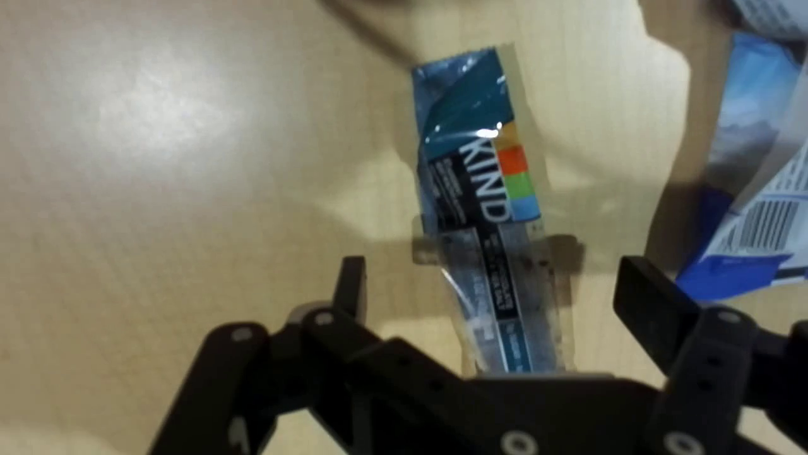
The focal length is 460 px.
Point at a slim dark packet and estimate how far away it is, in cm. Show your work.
Pixel: (481, 217)
Opposite edges: (423, 229), (538, 206)
Size in the image = √((538 - 423)² + (229 - 206)²) = 117 px
True size ≈ 4.5 cm
Depth = focal length · true size / size in the image = 460 · 4.5 / 117 = 17.7 cm
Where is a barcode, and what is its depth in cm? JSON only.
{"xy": [761, 231], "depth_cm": 15.7}
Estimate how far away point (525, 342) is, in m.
0.188
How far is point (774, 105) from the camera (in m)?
0.138
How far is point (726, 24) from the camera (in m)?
0.152
